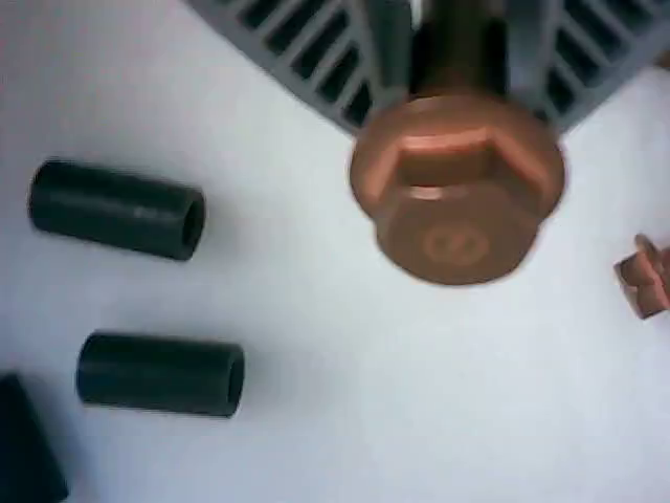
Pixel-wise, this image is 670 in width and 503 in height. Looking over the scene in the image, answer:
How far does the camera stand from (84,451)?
0.704 feet

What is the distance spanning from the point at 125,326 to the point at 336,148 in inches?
5.22

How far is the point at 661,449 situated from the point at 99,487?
0.27m

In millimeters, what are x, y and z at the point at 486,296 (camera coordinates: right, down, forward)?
(82, 25, 240)

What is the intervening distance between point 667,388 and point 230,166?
247 millimetres

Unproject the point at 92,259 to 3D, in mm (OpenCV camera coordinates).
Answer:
(-108, 6, 223)

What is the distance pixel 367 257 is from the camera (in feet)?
0.77

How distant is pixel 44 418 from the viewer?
0.703 ft

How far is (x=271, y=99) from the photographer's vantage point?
0.791ft

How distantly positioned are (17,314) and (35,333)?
12 millimetres

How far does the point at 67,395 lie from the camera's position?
0.709 feet

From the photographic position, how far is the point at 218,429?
0.716 feet

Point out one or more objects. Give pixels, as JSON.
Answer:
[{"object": "bolt", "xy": [458, 193]}]

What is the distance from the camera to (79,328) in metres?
0.22

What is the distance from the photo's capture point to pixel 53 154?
0.23 meters
